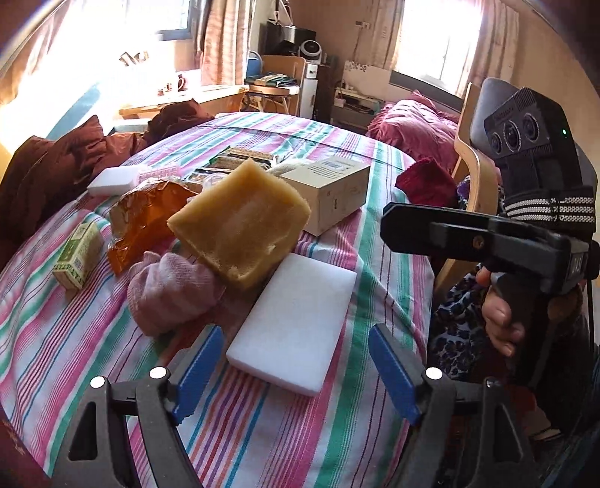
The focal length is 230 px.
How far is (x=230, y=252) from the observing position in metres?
0.137

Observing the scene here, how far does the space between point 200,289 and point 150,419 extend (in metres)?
0.092

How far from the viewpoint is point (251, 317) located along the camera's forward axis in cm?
14.5

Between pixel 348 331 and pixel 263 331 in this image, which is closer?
pixel 263 331

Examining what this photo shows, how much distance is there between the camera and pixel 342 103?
81.80 inches

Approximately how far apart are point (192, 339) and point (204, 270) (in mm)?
56

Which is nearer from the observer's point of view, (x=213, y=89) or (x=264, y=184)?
(x=264, y=184)

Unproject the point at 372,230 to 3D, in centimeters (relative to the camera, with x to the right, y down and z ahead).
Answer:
(8.7, -3.6, 24.8)

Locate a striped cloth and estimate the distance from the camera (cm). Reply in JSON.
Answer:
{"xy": [284, 431], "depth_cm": 11.2}

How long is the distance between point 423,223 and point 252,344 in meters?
0.113

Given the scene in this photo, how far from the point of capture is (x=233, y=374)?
13.5 centimetres

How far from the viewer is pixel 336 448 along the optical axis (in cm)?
10.7

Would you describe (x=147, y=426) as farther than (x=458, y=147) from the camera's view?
No

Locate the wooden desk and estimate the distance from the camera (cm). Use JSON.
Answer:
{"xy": [202, 98], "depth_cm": 75.4}

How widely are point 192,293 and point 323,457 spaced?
130mm

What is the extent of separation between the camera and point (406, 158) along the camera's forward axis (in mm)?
463

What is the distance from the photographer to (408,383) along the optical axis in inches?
2.61

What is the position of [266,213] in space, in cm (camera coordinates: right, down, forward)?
(-1.8, -3.1, 14.4)

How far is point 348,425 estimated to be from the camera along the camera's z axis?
118 mm

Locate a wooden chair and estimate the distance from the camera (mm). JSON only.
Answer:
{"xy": [474, 176], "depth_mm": 213}
